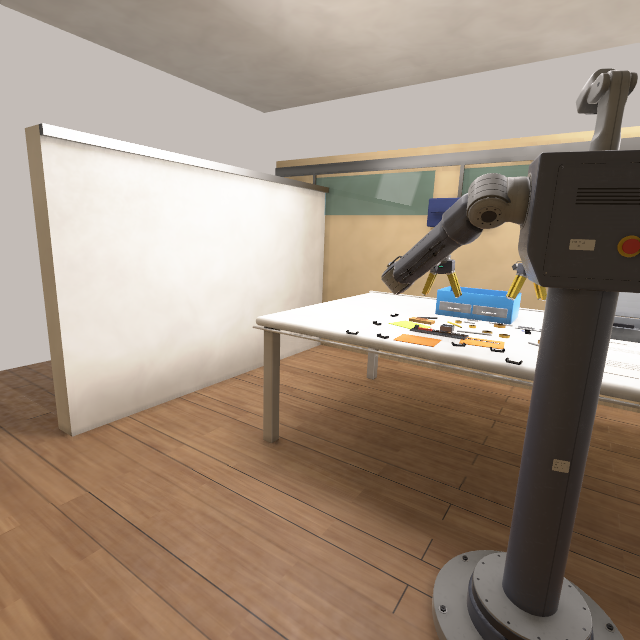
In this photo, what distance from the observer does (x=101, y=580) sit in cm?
133.0

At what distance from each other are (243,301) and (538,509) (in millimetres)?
2577

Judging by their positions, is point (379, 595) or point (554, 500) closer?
point (554, 500)

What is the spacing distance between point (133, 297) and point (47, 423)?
3.009 ft

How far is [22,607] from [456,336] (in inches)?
72.42

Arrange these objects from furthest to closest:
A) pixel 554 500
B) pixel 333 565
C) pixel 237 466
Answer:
1. pixel 237 466
2. pixel 333 565
3. pixel 554 500

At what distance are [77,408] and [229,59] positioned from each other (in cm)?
286.9

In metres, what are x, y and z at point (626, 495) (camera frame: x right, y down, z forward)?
(1.472, 0.843, 1.883)

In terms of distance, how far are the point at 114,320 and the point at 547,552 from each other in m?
2.335

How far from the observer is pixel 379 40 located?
9.196 feet

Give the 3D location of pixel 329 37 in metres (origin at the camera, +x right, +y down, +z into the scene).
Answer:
(0.067, -2.007, 2.785)

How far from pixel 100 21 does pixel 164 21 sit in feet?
1.476

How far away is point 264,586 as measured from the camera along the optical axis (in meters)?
1.328

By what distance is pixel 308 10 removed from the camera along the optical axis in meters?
2.461

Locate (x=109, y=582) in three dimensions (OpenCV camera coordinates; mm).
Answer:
(-710, 886, 1323)

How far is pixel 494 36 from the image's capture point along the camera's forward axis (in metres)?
2.694

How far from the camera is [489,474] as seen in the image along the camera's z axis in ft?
6.609

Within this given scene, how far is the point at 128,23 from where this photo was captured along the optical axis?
2.691 m

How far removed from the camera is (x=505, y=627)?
1077 millimetres

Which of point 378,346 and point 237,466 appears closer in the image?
point 378,346

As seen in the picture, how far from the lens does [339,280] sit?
405.5cm

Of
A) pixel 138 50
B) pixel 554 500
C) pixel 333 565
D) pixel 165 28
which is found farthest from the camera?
pixel 138 50
